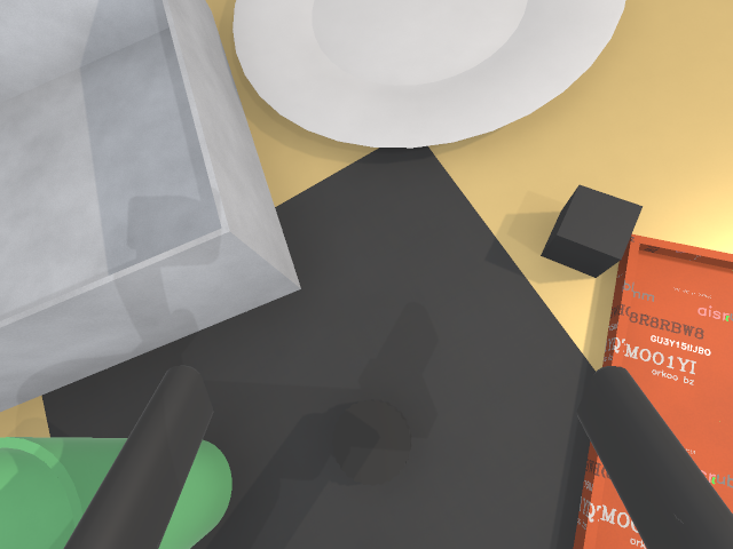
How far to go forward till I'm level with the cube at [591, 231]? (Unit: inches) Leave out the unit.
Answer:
3.4
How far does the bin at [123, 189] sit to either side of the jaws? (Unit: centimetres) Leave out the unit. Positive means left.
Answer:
+17.7
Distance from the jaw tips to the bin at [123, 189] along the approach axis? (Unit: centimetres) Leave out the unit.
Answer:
17.8
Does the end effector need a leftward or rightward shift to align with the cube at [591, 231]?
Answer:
right
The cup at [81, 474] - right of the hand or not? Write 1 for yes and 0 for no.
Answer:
0
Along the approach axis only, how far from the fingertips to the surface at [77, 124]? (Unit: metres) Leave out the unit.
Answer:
0.229
